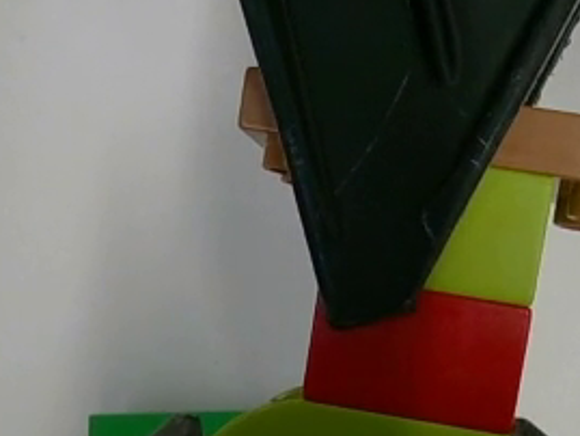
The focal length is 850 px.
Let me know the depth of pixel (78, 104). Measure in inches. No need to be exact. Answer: 14 inches
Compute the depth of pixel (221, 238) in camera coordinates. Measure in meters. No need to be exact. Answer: 0.33 meters
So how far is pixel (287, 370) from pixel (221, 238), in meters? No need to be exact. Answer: 0.06 meters
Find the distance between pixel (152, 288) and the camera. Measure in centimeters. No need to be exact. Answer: 32 centimeters
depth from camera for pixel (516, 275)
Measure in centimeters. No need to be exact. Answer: 12 centimeters
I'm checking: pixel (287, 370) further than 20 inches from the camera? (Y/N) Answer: N
